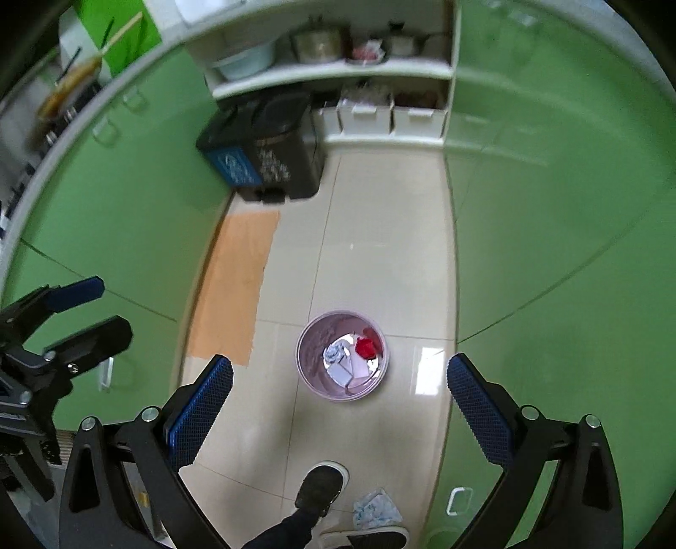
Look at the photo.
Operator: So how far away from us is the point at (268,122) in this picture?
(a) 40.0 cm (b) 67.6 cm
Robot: (b)
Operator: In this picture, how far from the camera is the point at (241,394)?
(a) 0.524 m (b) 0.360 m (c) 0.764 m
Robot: (c)
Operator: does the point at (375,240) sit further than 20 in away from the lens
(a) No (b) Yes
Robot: (b)
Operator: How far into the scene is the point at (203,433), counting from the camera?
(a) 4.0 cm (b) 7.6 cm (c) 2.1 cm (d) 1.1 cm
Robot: (b)
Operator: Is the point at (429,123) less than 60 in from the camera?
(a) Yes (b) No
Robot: (a)
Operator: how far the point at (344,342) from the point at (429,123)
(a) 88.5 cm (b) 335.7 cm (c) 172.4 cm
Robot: (a)
